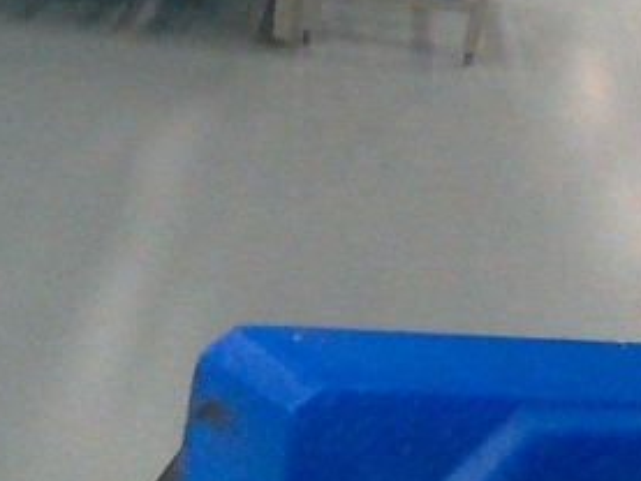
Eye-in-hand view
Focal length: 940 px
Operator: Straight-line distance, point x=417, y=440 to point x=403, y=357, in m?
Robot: 0.007m
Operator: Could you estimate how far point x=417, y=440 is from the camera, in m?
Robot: 0.071m
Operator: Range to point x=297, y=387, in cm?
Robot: 7.1cm
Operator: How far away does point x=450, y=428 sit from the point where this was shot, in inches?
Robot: 2.8in
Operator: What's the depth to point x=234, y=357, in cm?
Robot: 8.0cm
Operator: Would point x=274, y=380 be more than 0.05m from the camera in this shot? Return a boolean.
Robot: True
